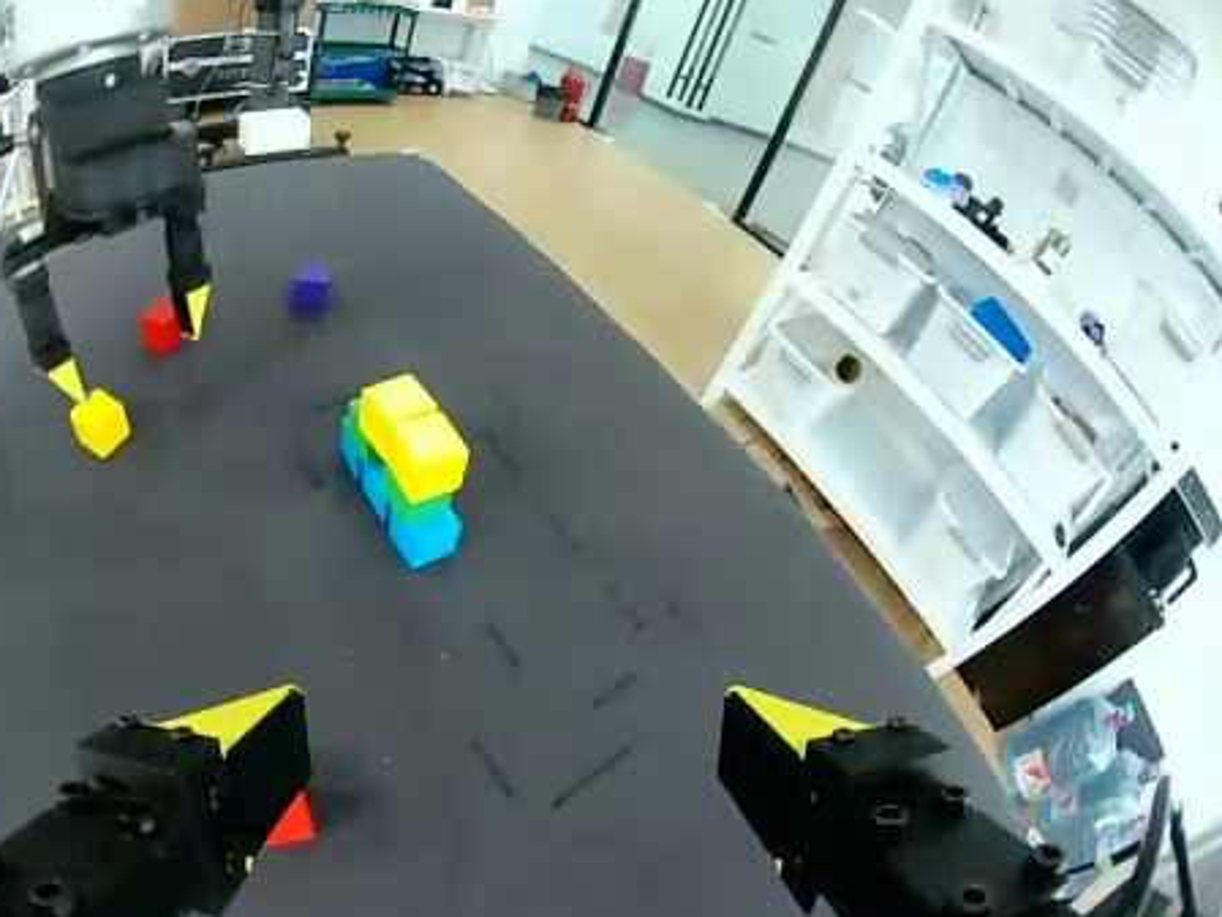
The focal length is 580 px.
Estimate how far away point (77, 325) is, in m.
0.375
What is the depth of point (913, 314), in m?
1.235
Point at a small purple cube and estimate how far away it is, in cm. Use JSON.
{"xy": [314, 297], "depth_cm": 45.1}
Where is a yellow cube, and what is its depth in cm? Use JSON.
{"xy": [428, 466], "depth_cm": 27.7}
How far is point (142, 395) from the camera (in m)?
0.354
